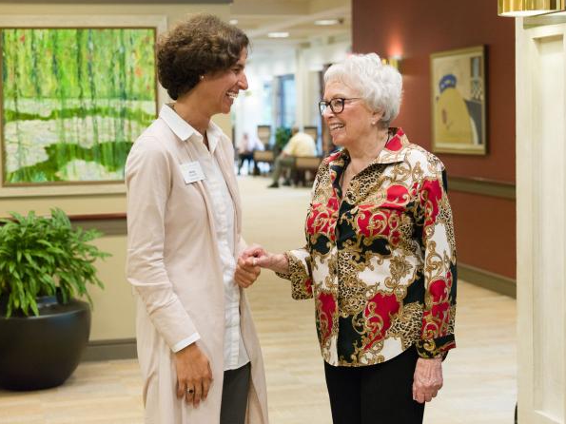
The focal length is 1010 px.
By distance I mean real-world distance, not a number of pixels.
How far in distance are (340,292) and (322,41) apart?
20969 mm

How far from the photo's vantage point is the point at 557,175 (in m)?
3.98

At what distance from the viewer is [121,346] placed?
21.9ft

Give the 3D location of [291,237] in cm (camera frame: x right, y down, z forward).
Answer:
(11, 32, 1295)

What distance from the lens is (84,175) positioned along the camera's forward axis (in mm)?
6634

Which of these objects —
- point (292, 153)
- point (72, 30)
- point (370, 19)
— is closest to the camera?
point (72, 30)

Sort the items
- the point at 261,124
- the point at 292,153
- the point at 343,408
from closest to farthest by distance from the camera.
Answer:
the point at 343,408
the point at 292,153
the point at 261,124

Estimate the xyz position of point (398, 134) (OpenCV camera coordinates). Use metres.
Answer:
(0.31, -0.21, 2.74)

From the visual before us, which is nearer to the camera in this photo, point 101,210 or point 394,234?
point 394,234

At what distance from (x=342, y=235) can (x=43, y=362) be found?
11.9ft

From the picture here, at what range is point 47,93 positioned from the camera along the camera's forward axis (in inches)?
259

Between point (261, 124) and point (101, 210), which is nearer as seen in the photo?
point (101, 210)

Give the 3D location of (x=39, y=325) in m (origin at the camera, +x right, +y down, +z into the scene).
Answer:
(-1.38, 0.64, 5.73)

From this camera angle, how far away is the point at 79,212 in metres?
6.66

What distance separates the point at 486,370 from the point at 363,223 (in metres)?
3.94

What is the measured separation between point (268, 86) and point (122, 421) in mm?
24706

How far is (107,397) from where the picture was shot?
5.77 metres

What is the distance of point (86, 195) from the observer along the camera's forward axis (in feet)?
21.8

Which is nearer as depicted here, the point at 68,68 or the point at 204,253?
the point at 204,253

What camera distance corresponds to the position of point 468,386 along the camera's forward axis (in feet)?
19.3

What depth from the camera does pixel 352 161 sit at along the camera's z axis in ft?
9.05

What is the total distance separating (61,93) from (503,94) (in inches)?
169

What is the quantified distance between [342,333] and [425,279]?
0.87 ft
